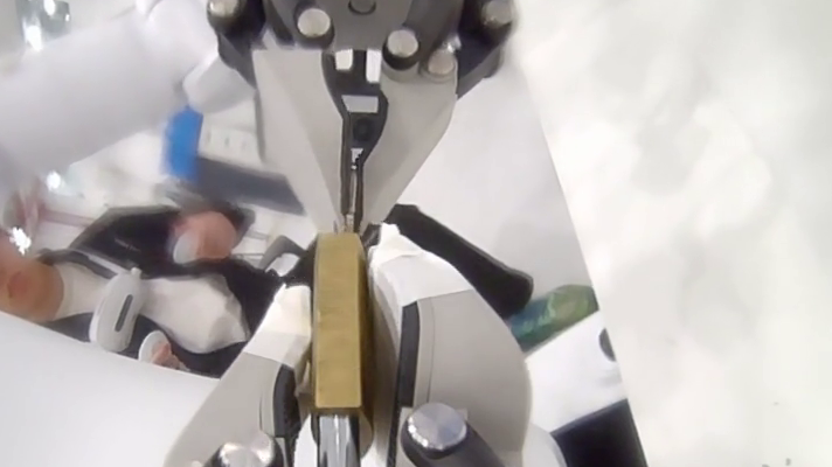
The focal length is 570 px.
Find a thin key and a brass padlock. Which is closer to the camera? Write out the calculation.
Thin key: pixel (354, 188), depth ≈ 14.2 cm
Brass padlock: pixel (337, 325), depth ≈ 10.4 cm
Comparison: 10.4 < 14.2
Closer to the camera: brass padlock
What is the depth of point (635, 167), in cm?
32.5
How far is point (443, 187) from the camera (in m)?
2.03
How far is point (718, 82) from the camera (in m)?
0.28
